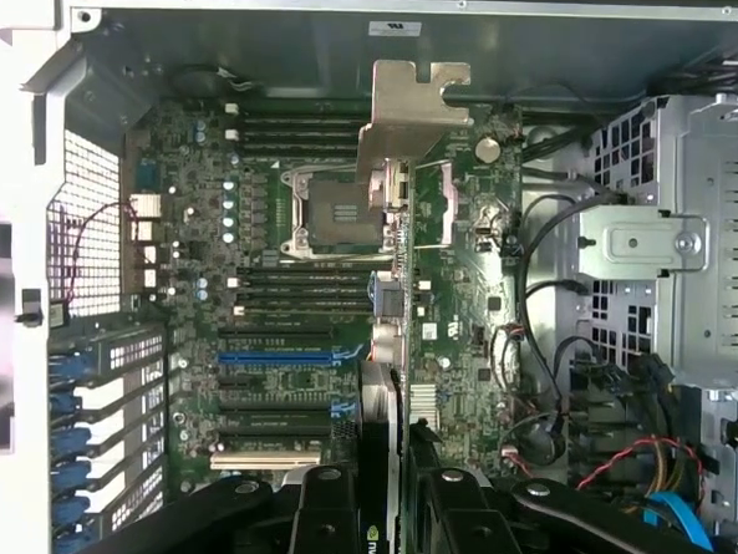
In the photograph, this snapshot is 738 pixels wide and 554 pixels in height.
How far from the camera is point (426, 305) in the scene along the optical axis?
1.281 feet

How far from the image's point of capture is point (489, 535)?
8.1 centimetres

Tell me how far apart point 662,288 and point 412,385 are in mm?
189

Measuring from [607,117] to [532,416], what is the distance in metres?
0.24

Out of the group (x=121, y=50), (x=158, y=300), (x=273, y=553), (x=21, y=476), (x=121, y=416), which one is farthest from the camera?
(x=158, y=300)

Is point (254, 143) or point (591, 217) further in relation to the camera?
point (254, 143)

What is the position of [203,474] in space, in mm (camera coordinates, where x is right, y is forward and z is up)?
(-134, 388, -160)

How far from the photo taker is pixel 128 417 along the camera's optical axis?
1.054ft

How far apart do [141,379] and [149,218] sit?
118mm

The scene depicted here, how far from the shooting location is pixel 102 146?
0.33m

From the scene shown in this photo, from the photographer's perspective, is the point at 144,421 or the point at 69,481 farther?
the point at 144,421

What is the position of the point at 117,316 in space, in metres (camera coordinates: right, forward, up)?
(-0.179, 0.344, -0.028)

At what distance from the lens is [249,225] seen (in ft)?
1.28

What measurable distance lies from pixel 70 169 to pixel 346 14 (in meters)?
0.18

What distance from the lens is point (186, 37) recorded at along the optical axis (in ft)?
0.94

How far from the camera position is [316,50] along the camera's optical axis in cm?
31.5

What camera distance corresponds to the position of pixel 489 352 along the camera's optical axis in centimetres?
39.7
